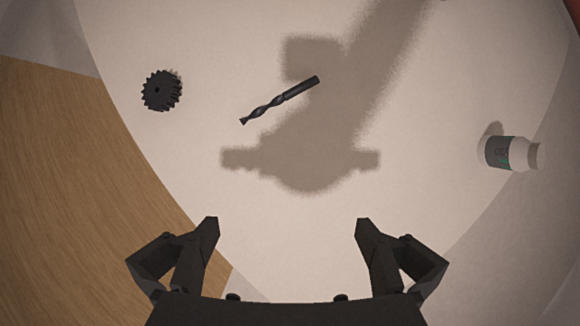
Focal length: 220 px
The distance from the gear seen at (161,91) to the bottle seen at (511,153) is 38.8 cm.
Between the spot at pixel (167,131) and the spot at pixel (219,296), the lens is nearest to the spot at pixel (167,131).
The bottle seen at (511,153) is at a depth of 16.2 cm.
